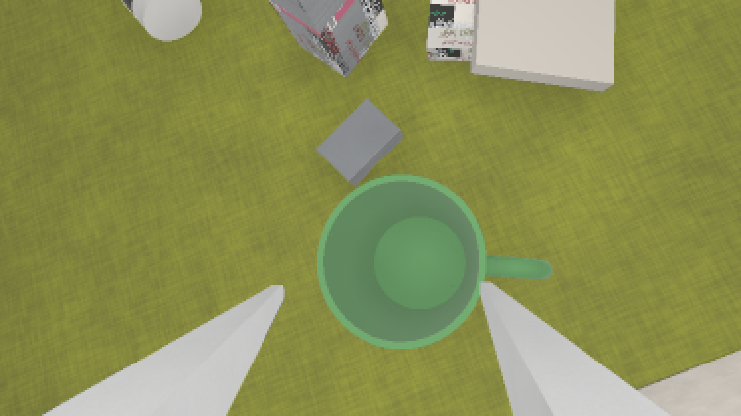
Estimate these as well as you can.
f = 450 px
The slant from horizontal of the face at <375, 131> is 0°.
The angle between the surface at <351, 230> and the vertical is 2°.
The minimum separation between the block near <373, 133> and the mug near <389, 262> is 0.034 m.
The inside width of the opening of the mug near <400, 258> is 0.072 m.
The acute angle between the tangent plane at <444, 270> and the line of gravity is 90°.
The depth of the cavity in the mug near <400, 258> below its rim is 0.101 m.
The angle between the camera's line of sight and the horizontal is 76°.
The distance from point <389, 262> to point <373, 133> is 0.088 m.
